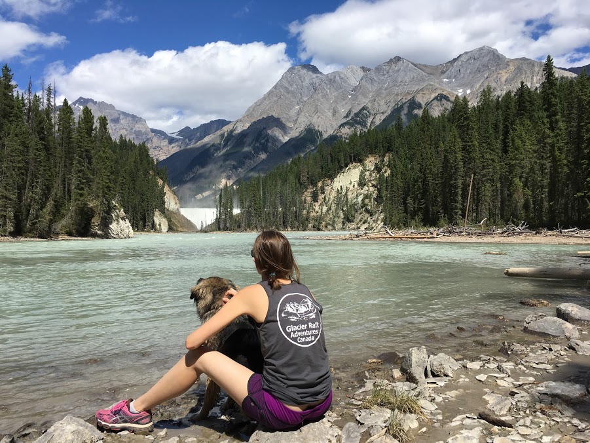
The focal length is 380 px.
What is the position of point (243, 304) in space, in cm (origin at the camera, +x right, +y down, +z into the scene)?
(-44, 70, 320)

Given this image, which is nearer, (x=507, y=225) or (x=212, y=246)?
(x=212, y=246)

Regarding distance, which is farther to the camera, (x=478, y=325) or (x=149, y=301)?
(x=149, y=301)

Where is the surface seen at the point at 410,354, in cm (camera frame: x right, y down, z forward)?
(168, 194, 550)

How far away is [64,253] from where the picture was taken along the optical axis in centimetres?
3231

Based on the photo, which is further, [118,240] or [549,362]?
[118,240]

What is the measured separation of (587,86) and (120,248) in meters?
69.7

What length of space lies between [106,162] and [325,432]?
78.8 meters

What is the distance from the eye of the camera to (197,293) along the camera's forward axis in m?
4.51

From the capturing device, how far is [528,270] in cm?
1631

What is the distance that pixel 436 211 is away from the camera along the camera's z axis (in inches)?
3086

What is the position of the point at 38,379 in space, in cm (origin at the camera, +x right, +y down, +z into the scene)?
(-388, 240, 571)

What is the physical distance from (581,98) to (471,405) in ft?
213

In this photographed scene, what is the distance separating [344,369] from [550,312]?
6.88 m

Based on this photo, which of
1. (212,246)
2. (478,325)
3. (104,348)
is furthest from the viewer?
(212,246)

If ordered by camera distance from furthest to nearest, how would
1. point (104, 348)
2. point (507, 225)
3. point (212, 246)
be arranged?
point (507, 225) → point (212, 246) → point (104, 348)

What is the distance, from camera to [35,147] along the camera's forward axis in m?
64.7

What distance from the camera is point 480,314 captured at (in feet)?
32.6

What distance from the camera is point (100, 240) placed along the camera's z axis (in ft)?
201

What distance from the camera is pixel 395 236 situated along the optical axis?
5303 centimetres

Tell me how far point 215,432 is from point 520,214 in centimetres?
6382

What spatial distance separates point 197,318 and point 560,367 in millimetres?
7705

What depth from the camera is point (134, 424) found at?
12.3 ft
